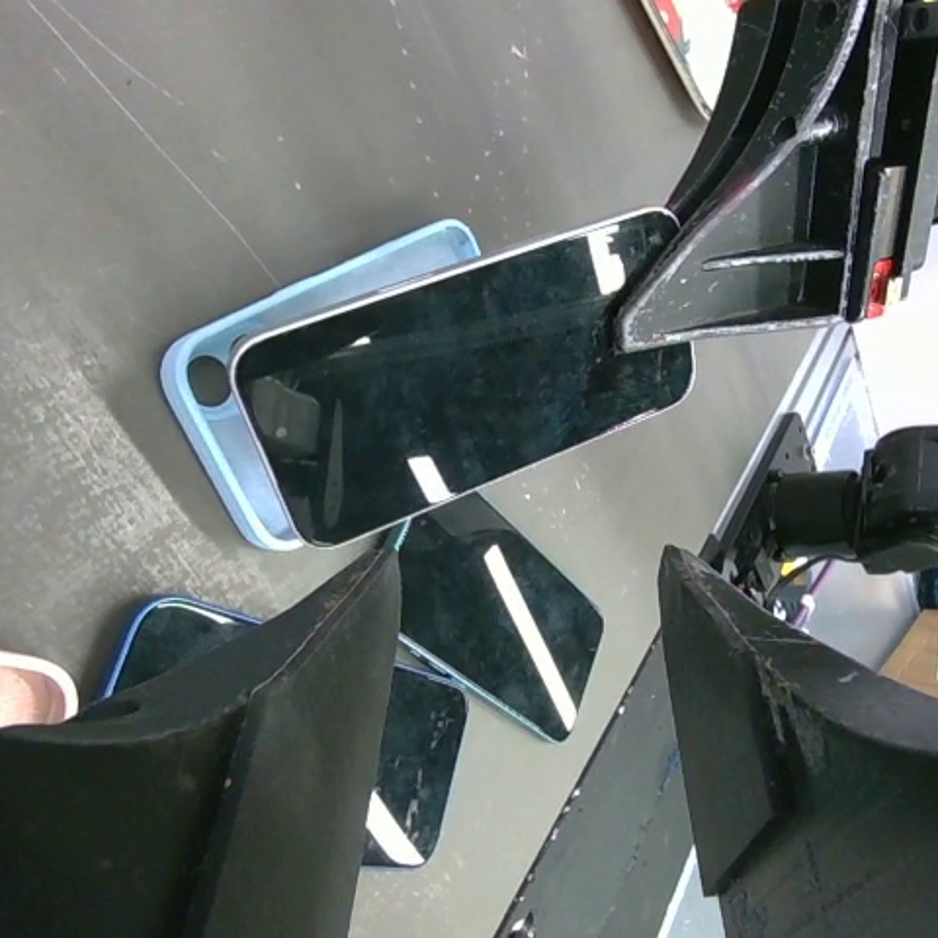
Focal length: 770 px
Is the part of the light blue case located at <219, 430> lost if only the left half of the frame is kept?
no
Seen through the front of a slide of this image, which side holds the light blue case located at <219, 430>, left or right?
left
